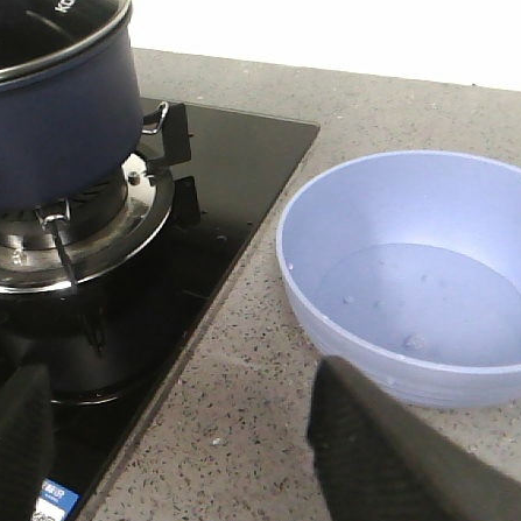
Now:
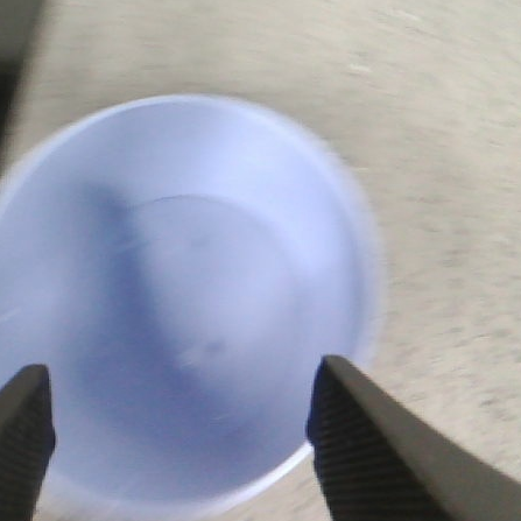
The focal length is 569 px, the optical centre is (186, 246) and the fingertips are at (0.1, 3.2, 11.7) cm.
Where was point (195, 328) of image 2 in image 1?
[417, 324]
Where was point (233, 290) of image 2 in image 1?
[465, 312]
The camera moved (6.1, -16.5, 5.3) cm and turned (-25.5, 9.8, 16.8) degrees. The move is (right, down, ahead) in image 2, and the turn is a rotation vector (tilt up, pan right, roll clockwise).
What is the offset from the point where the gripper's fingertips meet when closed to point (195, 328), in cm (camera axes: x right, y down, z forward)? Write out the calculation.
Same point in image 1: (417, 324)
Lens distortion: small
Corrected for the turn = (417, 324) rotated by (25.5, -9.8, -16.8) degrees = (295, 12)
Shift in y = 12 - 328 = -316 px
Pixels from centre = 12 - 246 = -234 px
Depth = (focal length · move down - pixels from centre · move ahead) / shift = (569 · (-16.5) - (-234) · 5.3) / (-316) = (-9388.5 - (-1240.2)) / (-316) = -8148.3 / (-316) = 25.8 cm
Right of the camera = (x - centre x) · depth / focal length = (195 - 186) · 25.8 / 569 = 0.4 cm
Down from the camera = (y - centre y) · depth / focal length = (328 - 246) · 25.8 / 569 = 3.7 cm
Offset = (right, down, depth) - fingertips = (0.4, 3.7, 25.8) - (0.1, 3.2, 11.7) = (0.3, 0.5, 14.1) cm
Is that point where the fingertips would close? no
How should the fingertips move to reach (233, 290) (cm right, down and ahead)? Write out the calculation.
Same point in image 1: (465, 312)
Lens distortion: small
Corrected for the turn = (465, 312) rotated by (25.5, -9.8, -16.8) degrees = (338, -14)
Shift in y = -14 - 290 = -304 px
Pixels from centre = -14 - 246 = -260 px
Depth = (focal length · move down - pixels from centre · move ahead) / shift = (569 · (-16.5) - (-260) · 5.3) / (-304) = (-9388.5 - (-1378)) / (-304) = -8010.5 / (-304) = 26.4 cm
Right of the camera = (x - centre x) · depth / focal length = (233 - 186) · 26.4 / 569 = 2.2 cm
Down from the camera = (y - centre y) · depth / focal length = (290 - 246) · 26.4 / 569 = 2.0 cm
Offset = (right, down, depth) - fingertips = (2.2, 2.0, 26.4) - (0.1, 3.2, 11.7) = (2.1, -1.2, 14.7) cm
Is that point where the fingertips would close? no
